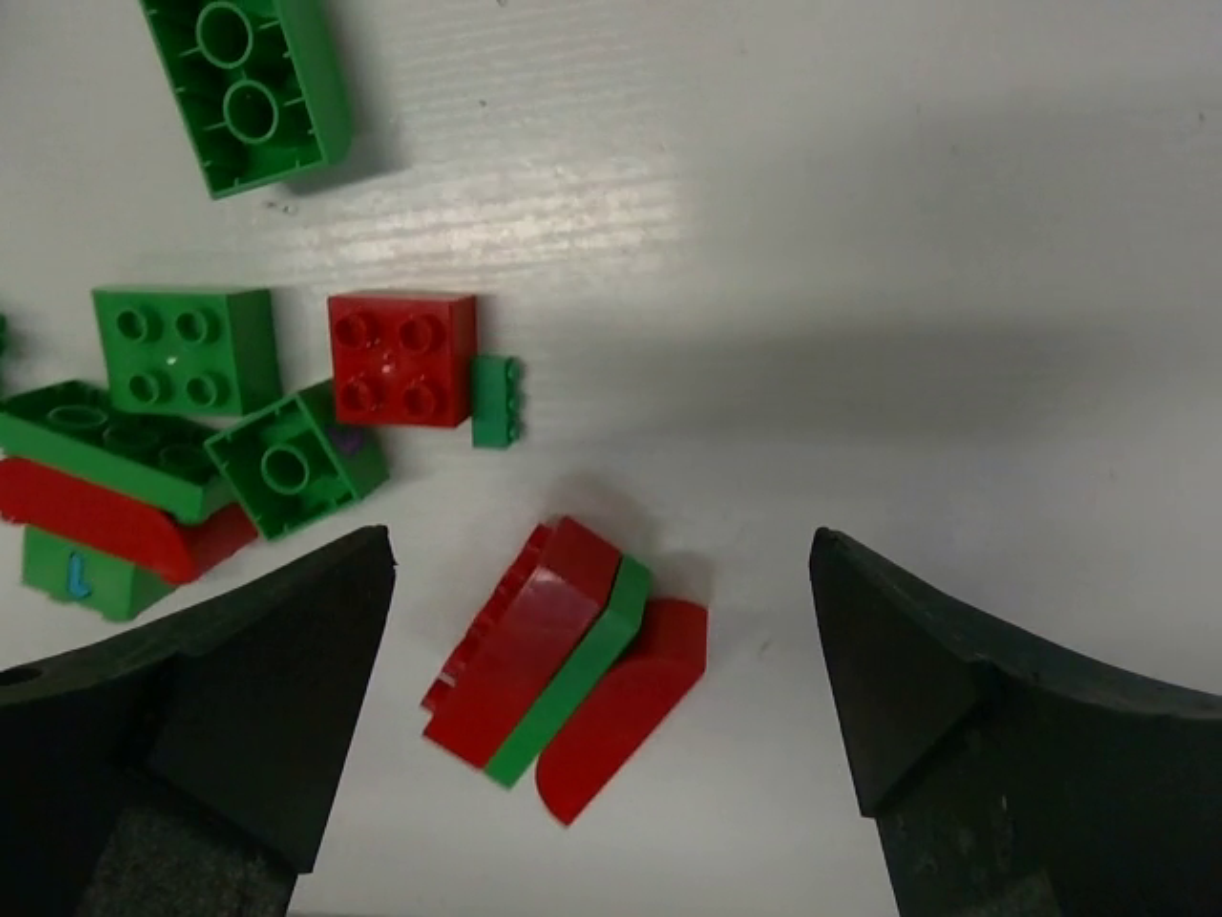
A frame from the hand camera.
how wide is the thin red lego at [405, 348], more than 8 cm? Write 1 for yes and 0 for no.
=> 0
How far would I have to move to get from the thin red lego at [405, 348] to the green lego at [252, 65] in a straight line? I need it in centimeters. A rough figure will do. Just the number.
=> 7
